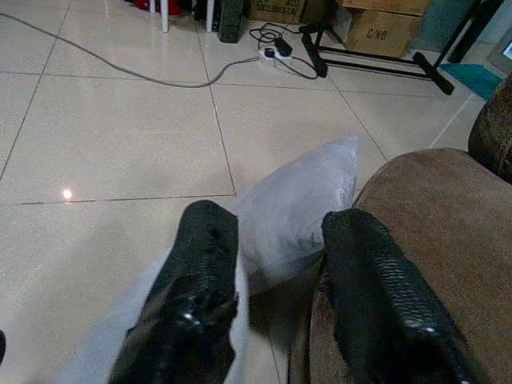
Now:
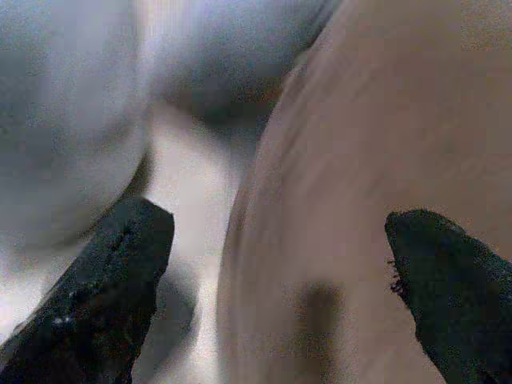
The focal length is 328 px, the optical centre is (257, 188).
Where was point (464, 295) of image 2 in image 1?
on the gripper
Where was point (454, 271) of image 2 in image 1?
on the gripper
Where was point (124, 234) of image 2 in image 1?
on the gripper
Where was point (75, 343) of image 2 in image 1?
on the gripper
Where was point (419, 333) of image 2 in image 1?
on the gripper
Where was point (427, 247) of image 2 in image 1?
on the gripper
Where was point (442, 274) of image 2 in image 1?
on the gripper
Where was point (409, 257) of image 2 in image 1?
on the gripper
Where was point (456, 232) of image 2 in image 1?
on the gripper
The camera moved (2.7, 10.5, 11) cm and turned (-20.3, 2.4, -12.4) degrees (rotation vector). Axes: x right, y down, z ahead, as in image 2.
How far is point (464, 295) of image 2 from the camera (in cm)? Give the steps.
In image 1: it moves with the camera, so can't triangulate
Depth by eye ≈ 6.8 cm
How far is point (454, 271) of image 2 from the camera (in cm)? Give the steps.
In image 1: it moves with the camera, so can't triangulate
Depth by eye ≈ 7.0 cm
